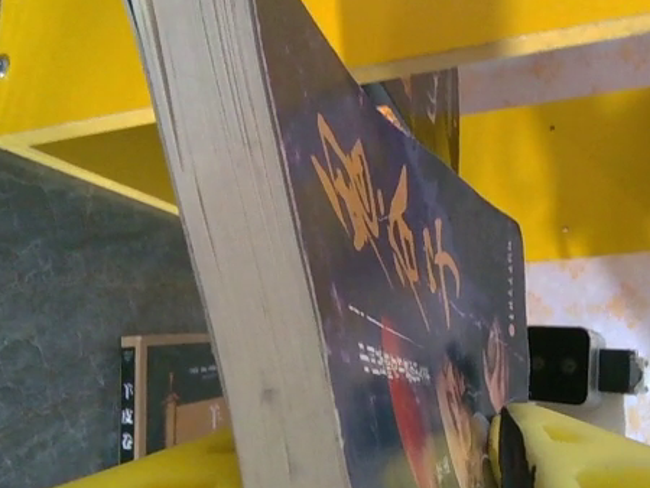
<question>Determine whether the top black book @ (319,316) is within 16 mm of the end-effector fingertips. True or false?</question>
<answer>False.</answer>
